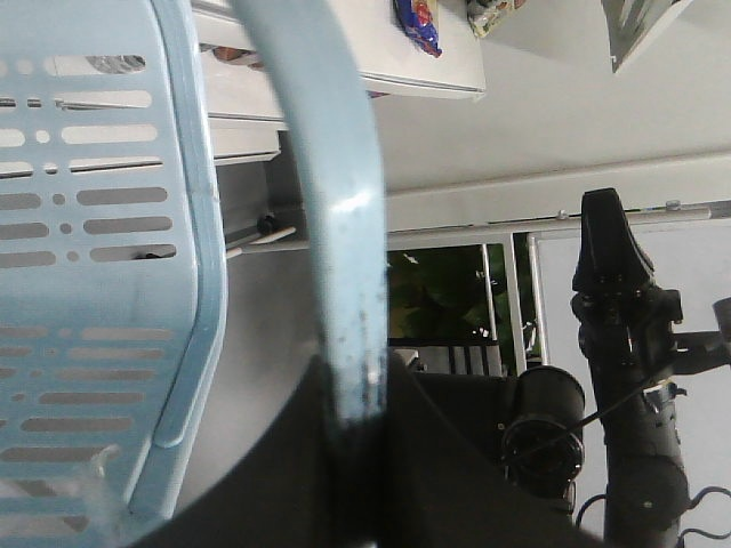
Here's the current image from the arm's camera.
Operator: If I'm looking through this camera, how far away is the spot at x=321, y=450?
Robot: 8.0 cm
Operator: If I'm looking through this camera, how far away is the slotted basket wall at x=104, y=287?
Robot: 30.2 cm
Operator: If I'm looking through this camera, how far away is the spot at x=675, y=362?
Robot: 40.4 cm
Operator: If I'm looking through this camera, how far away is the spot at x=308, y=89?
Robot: 7.5 cm
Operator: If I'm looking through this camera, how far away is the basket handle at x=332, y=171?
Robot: 7.7 cm
